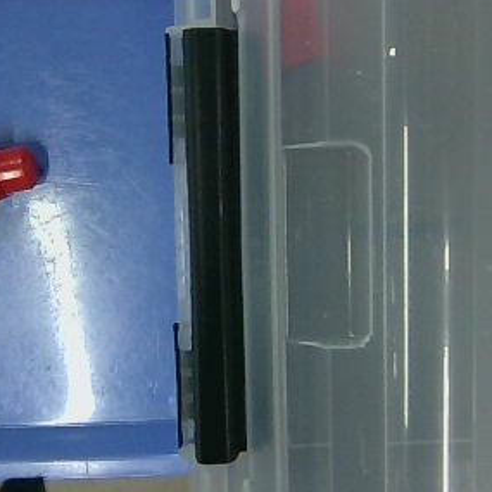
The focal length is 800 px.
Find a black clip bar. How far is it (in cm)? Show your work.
Pixel: (209, 247)
Edges: (202, 28), (212, 463)
Apparent span = √((212 − 202)² + (463 − 28)²) = 435 px
Real span ≈ 17.5 cm
Depth = focal length × real span / apparent span = 800 × 17.5 / 435 = 32.2 cm
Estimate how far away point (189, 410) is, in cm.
33.5
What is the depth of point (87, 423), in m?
0.504
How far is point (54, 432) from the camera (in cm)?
50.1
